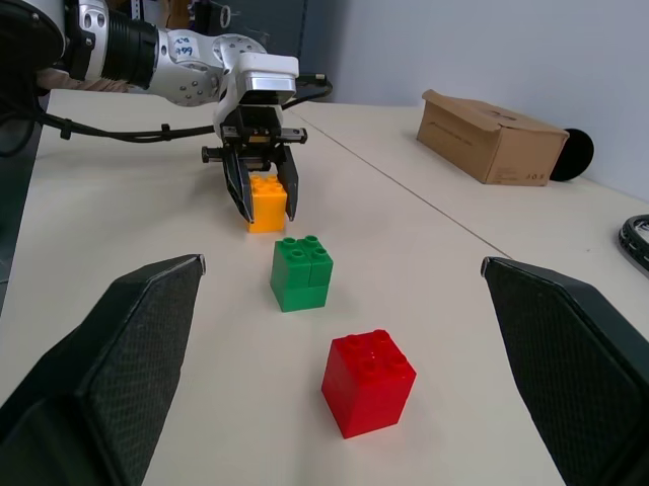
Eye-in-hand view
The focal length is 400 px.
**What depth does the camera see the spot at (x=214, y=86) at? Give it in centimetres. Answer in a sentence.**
I'd estimate 36.9 centimeters.

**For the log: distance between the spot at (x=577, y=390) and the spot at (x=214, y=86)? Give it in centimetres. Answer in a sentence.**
They're about 37.4 centimeters apart.

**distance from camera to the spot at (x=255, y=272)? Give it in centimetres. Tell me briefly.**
Close to 29.2 centimeters.

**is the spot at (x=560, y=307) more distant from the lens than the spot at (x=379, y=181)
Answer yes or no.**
no

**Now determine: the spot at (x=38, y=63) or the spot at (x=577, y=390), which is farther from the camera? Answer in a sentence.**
The spot at (x=38, y=63) is more distant.

